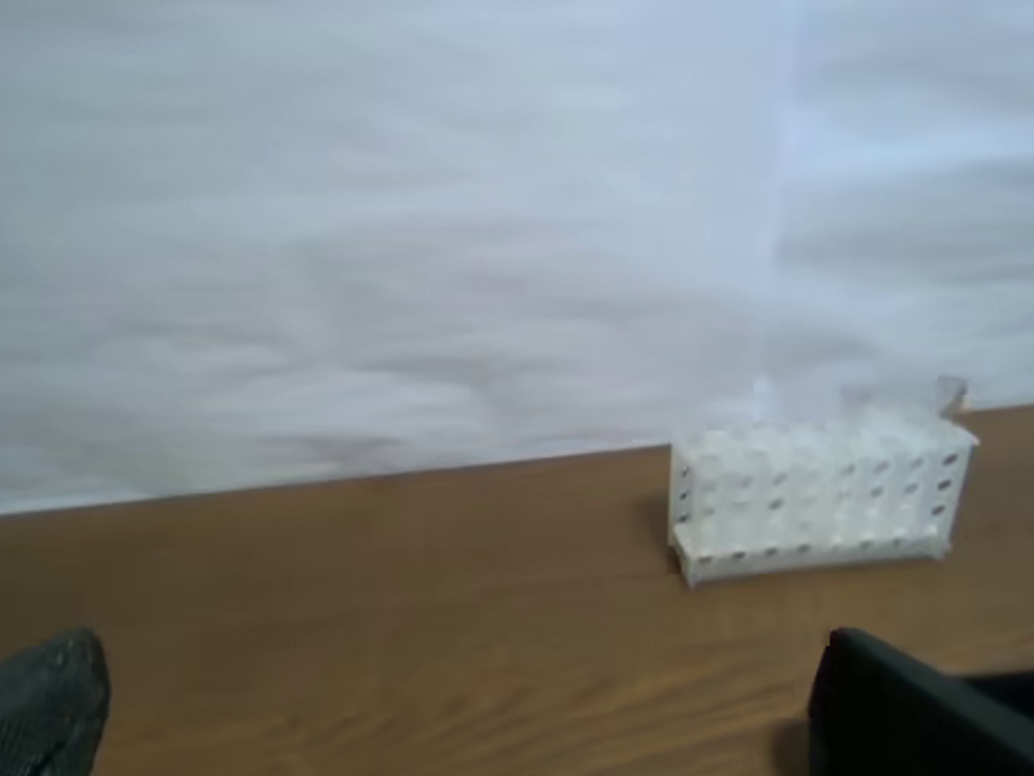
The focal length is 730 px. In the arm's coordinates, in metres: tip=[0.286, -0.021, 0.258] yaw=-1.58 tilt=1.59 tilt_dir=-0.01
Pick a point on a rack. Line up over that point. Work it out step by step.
Rack: at (824, 494)
Spot straight below the gripper: below the picture
Gap right in the picture ≈ 0.211 m
Gap up in the picture ≈ 0.333 m
Picture right, in the arm's axes = (cos(yaw), sin(yaw)) = (cos(-1.58), sin(-1.58)) = (-0.009, -1.000)
Picture up, in the arm's axes = (-sin(yaw), cos(yaw)) = (1.000, -0.009)
Move = gap right × picture right + gap up × picture up = 0.211 × (-0.009, -1.000) + 0.333 × (1.000, -0.009) = (0.331, -0.214) m
Goal = tip + move = (0.286, -0.021) + (0.331, -0.214) = (0.617, -0.235) m
Distance to move = √(0.331² + (-0.214)²) = 0.394 m
Lined up before the move (within 0.02 m)? 0.394 ≥ 0.02, so no
